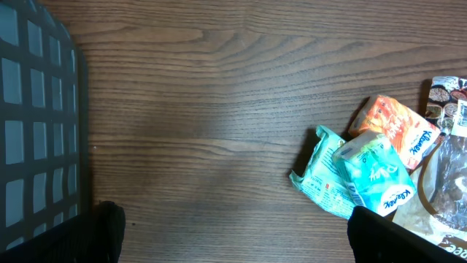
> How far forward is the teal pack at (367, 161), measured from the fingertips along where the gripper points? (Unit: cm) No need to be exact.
Something like 11 cm.
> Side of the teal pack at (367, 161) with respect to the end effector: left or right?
Right!
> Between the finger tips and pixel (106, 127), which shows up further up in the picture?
In the picture, pixel (106, 127) appears further up.
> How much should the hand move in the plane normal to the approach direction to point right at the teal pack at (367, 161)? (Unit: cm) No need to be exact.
You'd move 12 cm to the right and 5 cm down.
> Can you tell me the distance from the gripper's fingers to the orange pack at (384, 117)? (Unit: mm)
I'd put it at 230 mm.
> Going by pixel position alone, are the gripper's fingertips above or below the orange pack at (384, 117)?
The gripper's fingertips appear below the orange pack at (384, 117) in the photo.
